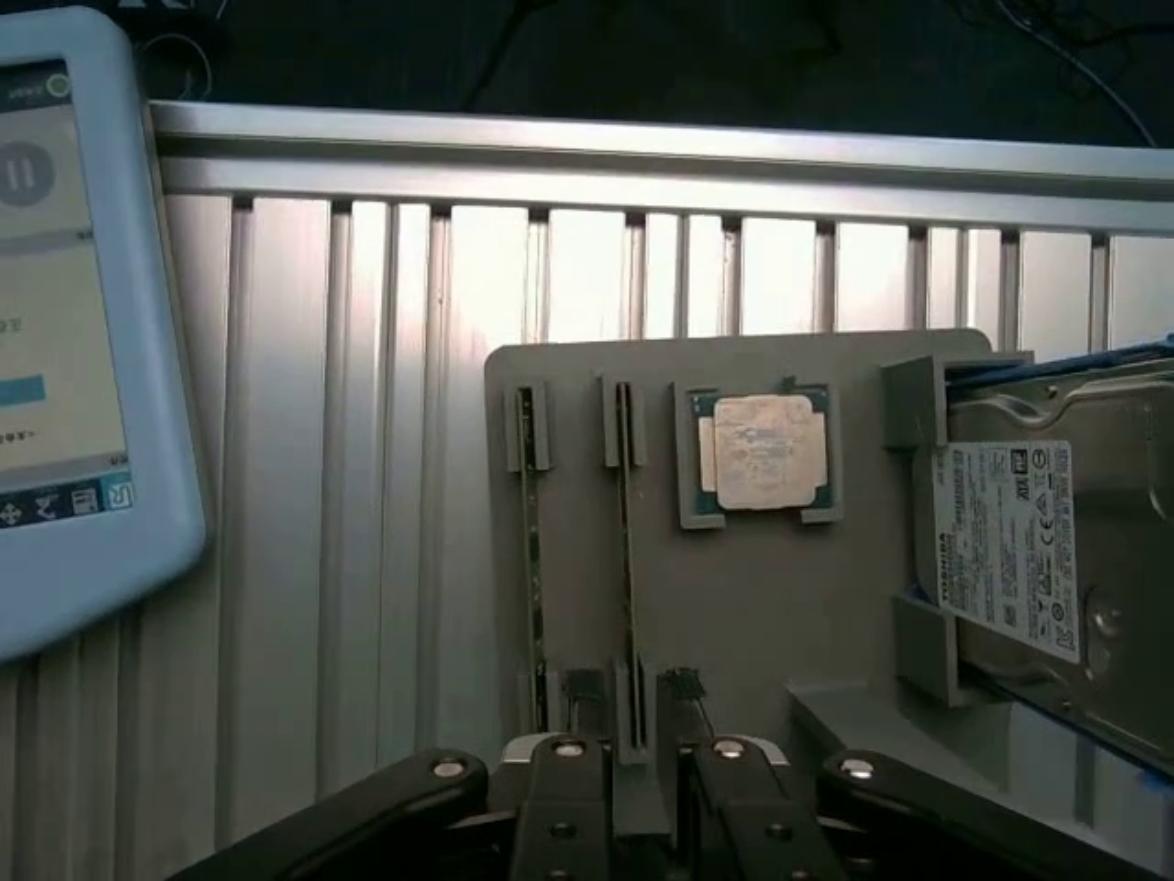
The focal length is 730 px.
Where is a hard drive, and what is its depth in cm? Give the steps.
Pixel: (1028, 551)
Edge pixels: (1053, 366), (1053, 714)
Size in the image = 714 - 366 = 348 px
True size ~ 10.2 cm
Distance = focal length * true size / size in the image = 730 * 10.2 / 348 = 21.4 cm
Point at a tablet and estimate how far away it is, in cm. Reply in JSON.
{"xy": [76, 311], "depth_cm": 25.6}
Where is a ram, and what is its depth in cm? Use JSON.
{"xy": [628, 551], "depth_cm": 26.2}
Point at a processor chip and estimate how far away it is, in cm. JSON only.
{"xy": [767, 452], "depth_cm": 27.6}
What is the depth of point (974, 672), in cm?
25.0
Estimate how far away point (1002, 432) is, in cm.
22.7
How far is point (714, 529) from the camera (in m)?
0.29
